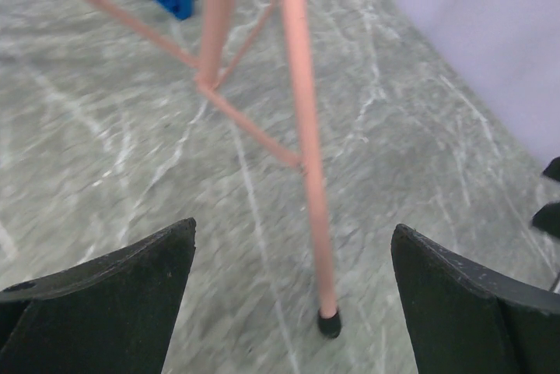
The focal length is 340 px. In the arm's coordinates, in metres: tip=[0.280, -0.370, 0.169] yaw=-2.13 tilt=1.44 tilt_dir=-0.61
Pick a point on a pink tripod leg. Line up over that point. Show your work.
Pink tripod leg: pixel (296, 29)
Where the gripper would land: (229, 300)
Error right in the picture ≈ -0.011 m (measured parallel to the ground, though from here the point appears right of the landing spot)
Error up in the picture ≈ 0.098 m
Picture right, in the arm's axes = (cos(yaw), sin(yaw)) = (cos(-2.13), sin(-2.13)) = (-0.531, -0.848)
Picture up, in the arm's axes = (-sin(yaw), cos(yaw)) = (0.848, -0.531)
Move = error right * picture right + error up * picture up = -0.011 * (-0.531, -0.848) + 0.098 * (0.848, -0.531) = (0.089, -0.043) m
Target = tip + move = (0.280, -0.370) + (0.089, -0.043) = (0.369, -0.413) m
Distance to move = sqrt(0.089^2 + (-0.043)^2) = 0.099 m
Lined up before moving (within 0.02 m)? 0.099 >= 0.02, so no
